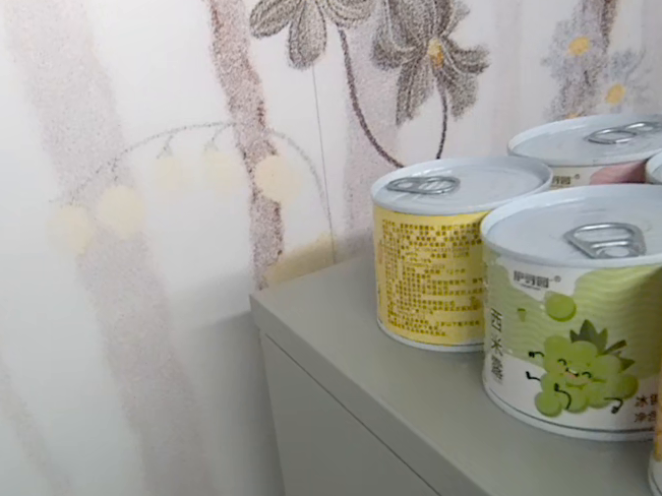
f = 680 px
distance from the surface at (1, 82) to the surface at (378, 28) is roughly 27 cm
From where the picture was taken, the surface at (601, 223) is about 28 cm away.
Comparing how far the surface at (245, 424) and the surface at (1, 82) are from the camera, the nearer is the surface at (1, 82).
